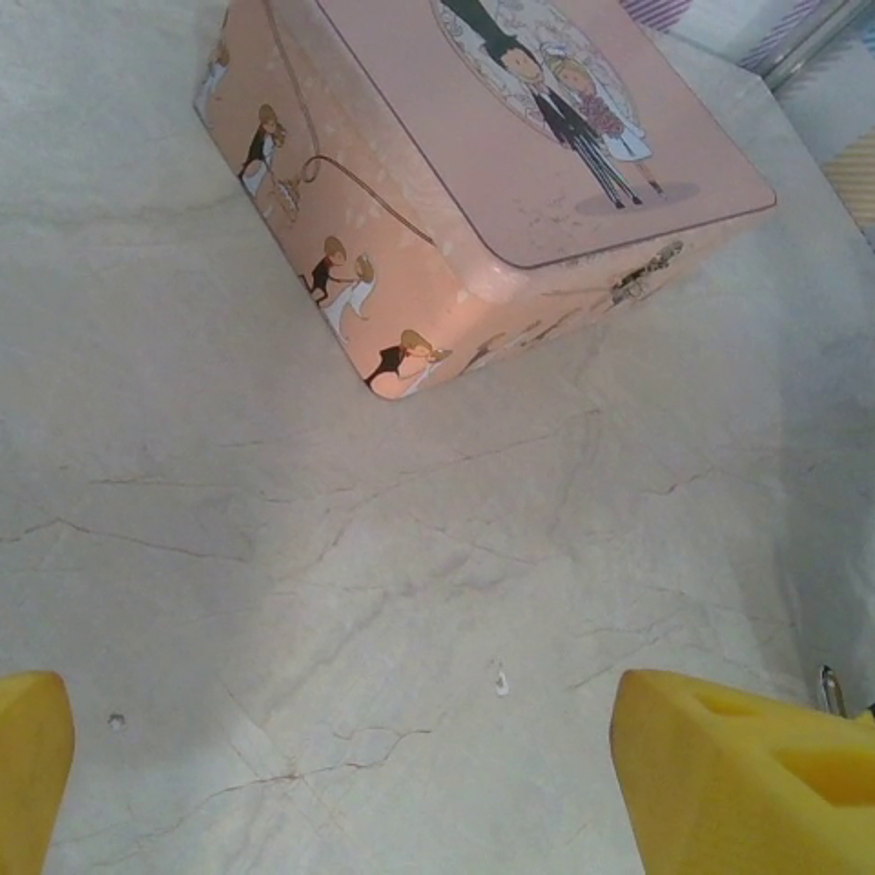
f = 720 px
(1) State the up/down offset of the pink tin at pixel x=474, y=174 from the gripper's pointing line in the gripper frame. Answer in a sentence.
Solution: Looking through the wrist camera, the vertical separation between the gripper's forward line and the pink tin is 47 mm up.
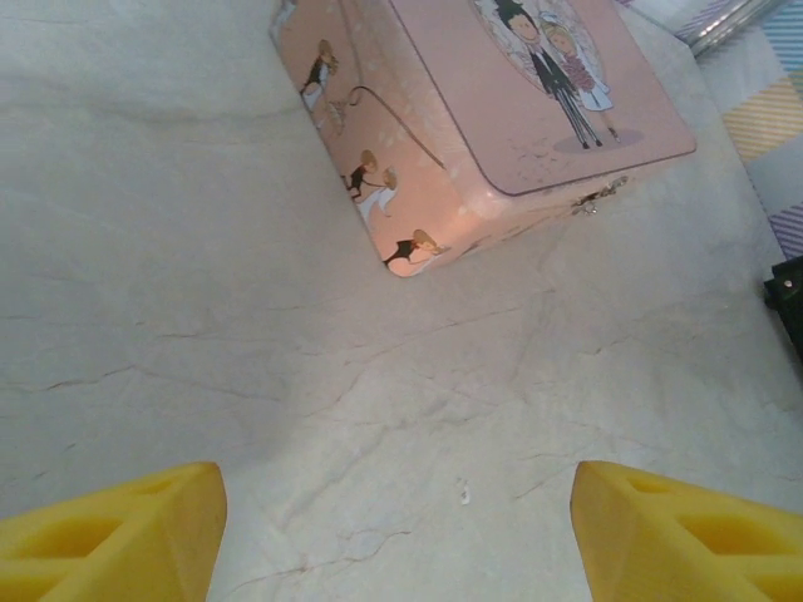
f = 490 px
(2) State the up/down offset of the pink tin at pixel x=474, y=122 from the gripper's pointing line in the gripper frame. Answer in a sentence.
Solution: Looking through the wrist camera, the vertical separation between the gripper's forward line and the pink tin is 49 mm up.
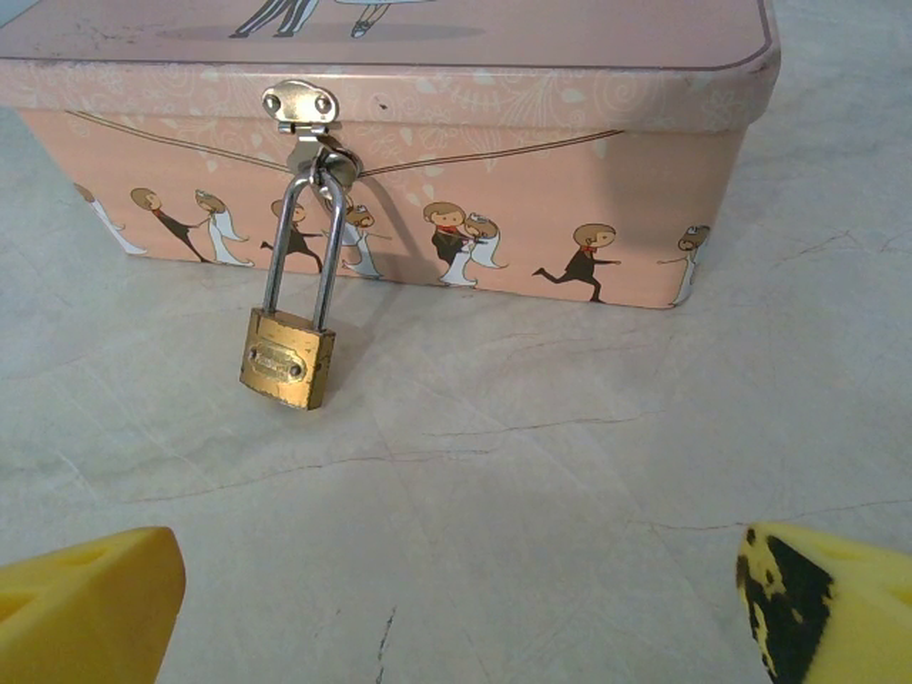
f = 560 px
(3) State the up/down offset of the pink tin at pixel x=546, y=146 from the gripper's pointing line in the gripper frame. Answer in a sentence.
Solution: Looking through the wrist camera, the vertical separation between the gripper's forward line and the pink tin is 54 mm up.
